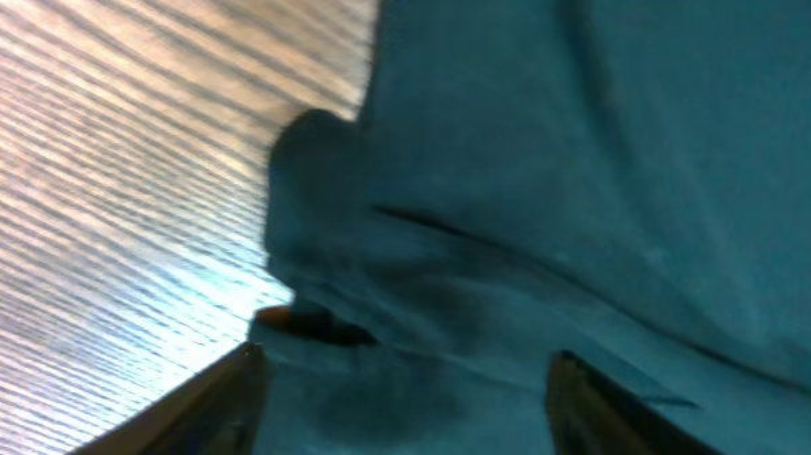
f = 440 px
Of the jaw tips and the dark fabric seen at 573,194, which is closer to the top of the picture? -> The dark fabric seen at 573,194
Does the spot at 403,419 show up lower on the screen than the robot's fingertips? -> Yes
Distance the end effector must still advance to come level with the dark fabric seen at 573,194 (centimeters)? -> 5.5 cm
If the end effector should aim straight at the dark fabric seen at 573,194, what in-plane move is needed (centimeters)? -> Right by 5.2 cm; up by 1.6 cm
